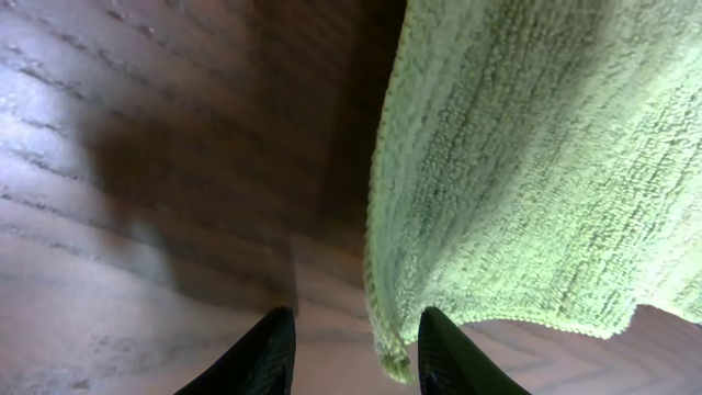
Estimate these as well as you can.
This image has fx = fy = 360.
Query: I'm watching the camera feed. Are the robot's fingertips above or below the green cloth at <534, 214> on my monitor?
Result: below
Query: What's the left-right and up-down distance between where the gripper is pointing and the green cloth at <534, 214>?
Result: 5.7 centimeters right, 1.9 centimeters up
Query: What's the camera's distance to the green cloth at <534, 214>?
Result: approx. 11.0 centimeters
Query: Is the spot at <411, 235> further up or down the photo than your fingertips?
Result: up
